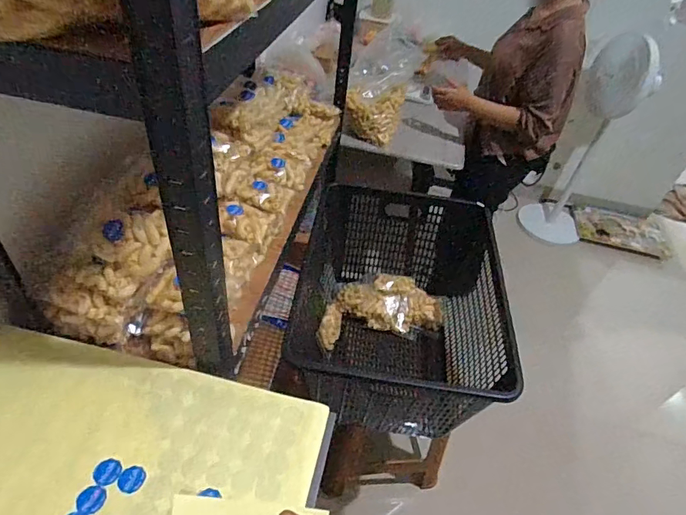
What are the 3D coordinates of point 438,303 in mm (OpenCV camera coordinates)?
(246, 119, 1151)

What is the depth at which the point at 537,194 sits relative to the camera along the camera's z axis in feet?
7.297

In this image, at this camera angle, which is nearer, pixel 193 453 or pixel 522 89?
pixel 193 453

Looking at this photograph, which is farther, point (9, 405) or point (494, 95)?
point (494, 95)

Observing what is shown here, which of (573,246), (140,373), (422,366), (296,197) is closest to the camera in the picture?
(140,373)

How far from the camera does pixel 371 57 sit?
121.5 centimetres

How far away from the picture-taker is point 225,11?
1.289 ft

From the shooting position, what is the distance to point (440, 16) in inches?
67.13

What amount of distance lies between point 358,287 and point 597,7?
1557mm

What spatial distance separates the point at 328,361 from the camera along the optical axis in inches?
41.67

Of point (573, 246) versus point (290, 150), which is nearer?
point (290, 150)

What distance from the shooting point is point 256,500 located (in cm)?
50.1

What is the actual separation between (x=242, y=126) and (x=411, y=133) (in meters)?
0.703

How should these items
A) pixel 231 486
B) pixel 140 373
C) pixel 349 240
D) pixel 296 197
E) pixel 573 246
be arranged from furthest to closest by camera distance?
pixel 573 246 → pixel 349 240 → pixel 296 197 → pixel 140 373 → pixel 231 486

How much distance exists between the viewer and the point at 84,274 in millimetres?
610

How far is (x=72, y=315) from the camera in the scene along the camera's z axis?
599 millimetres

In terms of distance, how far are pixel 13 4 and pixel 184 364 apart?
1.508ft

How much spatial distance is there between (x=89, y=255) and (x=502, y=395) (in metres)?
0.668

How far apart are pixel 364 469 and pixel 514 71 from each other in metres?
1.227

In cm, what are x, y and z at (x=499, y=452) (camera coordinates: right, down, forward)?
(65.3, 81.1, 185.4)

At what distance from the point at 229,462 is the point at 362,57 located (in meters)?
1.074

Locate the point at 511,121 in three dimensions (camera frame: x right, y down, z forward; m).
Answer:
(0.462, -0.373, 1.220)

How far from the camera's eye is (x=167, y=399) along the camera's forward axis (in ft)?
1.853
